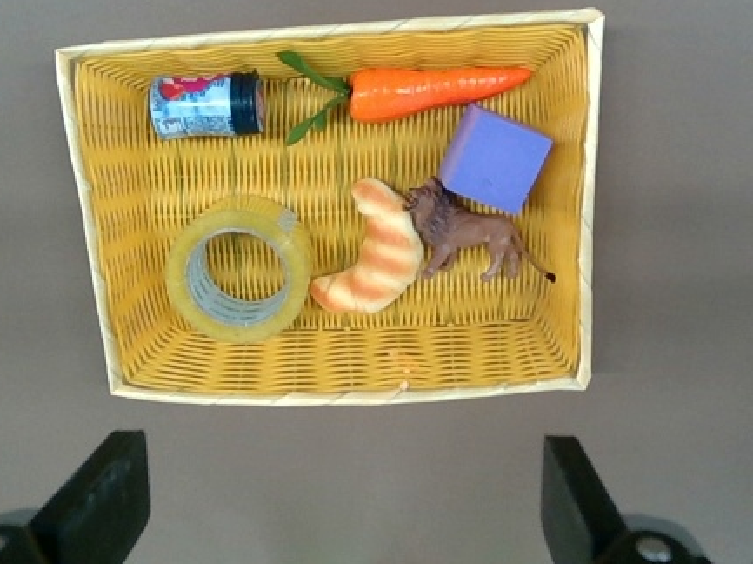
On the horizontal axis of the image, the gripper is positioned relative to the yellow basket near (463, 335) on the left.
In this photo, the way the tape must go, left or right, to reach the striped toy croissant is right.
